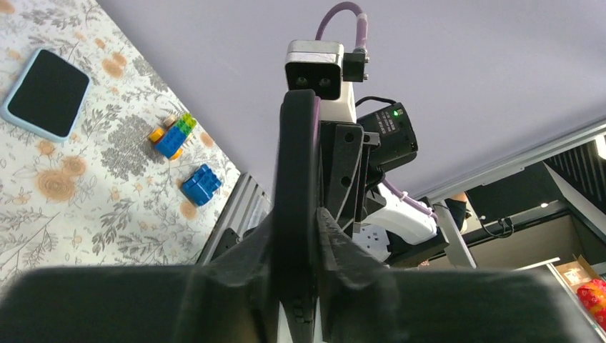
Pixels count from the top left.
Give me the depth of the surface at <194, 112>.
about 755 mm
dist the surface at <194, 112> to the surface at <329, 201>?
about 632 mm
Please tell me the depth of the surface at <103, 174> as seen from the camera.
about 465 mm
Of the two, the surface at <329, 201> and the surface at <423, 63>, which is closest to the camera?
the surface at <329, 201>
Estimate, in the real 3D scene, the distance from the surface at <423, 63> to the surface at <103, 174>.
about 638 mm
